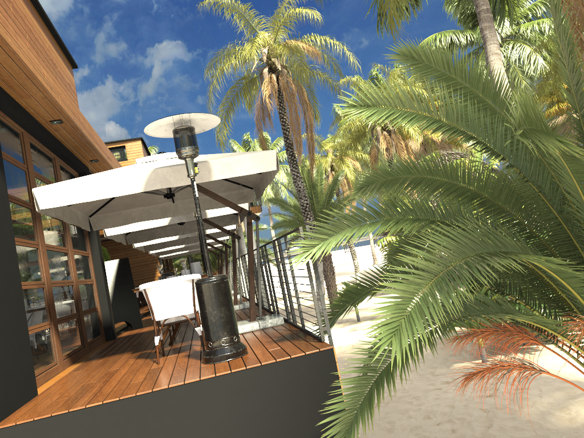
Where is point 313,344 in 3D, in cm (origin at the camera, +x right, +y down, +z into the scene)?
(18, 114, 426)

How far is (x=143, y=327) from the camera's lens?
31.5 ft

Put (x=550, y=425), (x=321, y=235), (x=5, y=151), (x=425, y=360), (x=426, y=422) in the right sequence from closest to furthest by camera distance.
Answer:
1. (x=321, y=235)
2. (x=5, y=151)
3. (x=550, y=425)
4. (x=426, y=422)
5. (x=425, y=360)

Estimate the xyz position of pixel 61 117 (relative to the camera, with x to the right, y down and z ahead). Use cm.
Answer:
(-283, -112, 620)

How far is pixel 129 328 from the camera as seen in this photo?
10.1 metres

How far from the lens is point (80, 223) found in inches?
258

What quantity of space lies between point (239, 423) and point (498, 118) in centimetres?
337

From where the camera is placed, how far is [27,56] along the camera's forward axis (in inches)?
188

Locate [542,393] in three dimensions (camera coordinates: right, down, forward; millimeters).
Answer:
(3424, 2525, 6922)

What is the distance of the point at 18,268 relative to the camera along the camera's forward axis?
15.1 ft

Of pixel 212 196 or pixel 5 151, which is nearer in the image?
pixel 5 151

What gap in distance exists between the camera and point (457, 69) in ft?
15.3

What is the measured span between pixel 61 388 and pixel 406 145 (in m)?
19.2

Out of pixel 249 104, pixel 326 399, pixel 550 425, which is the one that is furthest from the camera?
pixel 249 104

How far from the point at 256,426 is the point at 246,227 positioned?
1926cm

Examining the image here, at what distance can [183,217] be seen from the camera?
27.3ft

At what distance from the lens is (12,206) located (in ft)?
17.0

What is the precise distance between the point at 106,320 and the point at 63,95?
3918mm

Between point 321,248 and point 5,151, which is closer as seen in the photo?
point 321,248

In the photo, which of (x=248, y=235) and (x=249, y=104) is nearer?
(x=248, y=235)

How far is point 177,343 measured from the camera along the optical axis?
20.3 ft

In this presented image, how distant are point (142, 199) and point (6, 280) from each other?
2.90m

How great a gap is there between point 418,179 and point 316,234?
1.48 metres
